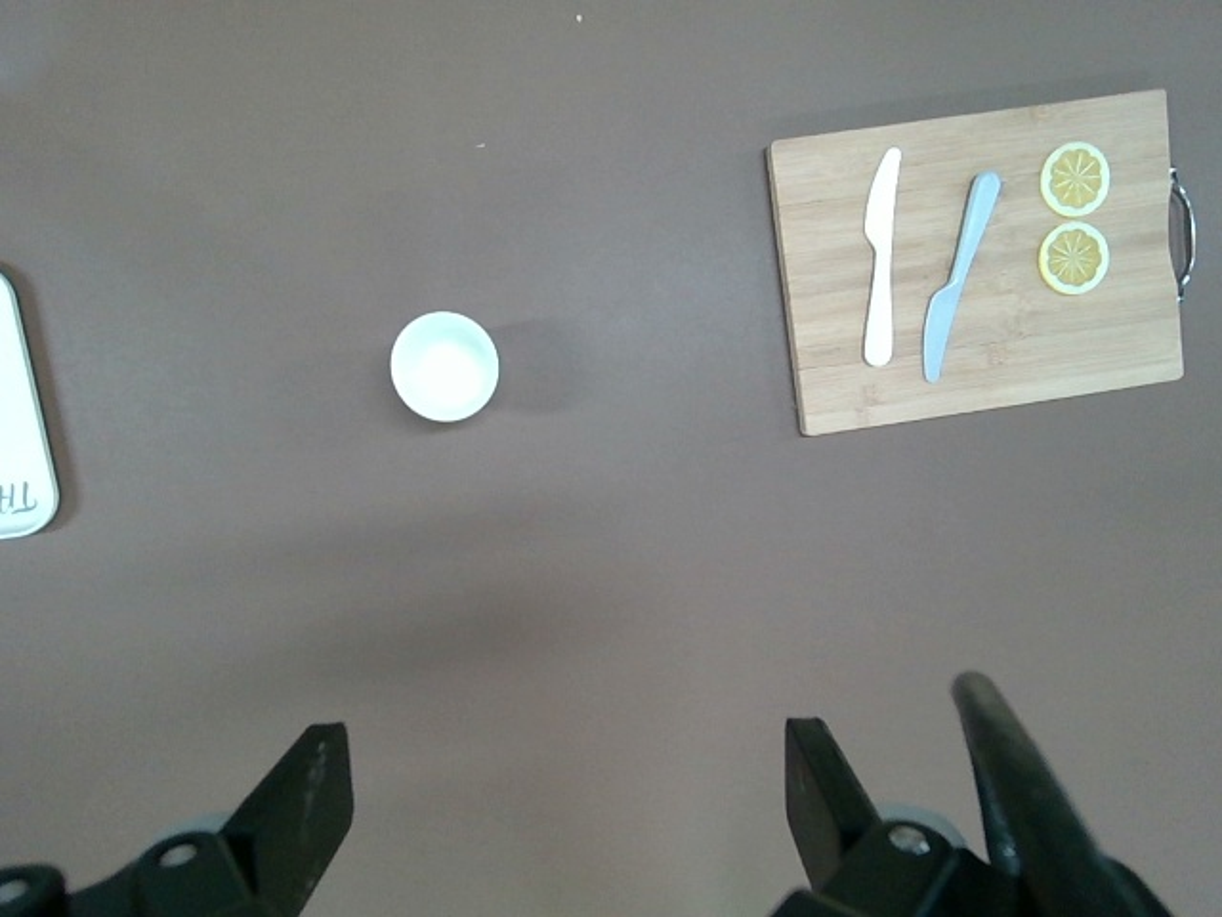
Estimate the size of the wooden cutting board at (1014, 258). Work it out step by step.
Physical size ≈ 32.2 cm
Edges: (784, 289), (1167, 238)
Size in the image = √((1167 − 784)² + (289 − 238)²) = 386 px
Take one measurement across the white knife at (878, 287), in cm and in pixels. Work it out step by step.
Physical size ≈ 16.8 cm
Edges: (875, 365), (884, 154)
Size in the image = √((884 − 875)² + (365 − 154)²) = 211 px
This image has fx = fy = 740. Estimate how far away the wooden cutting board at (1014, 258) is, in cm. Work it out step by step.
Depth = focal length × physical size ÷ size in the image = 740 × 32.2 ÷ 386 = 61.7 cm
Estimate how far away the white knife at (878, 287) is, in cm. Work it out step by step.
Depth = focal length × physical size ÷ size in the image = 740 × 16.8 ÷ 211 = 58.9 cm
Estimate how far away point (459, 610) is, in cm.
62.0
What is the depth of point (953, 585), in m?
0.635
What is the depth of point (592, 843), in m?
0.644
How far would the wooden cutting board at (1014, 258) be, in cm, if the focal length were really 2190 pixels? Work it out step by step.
Depth = focal length × physical size ÷ size in the image = 2190 × 32.2 ÷ 386 = 182.7 cm
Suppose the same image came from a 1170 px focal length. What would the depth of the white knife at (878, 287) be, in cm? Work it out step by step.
Depth = focal length × physical size ÷ size in the image = 1170 × 16.8 ÷ 211 = 93.2 cm
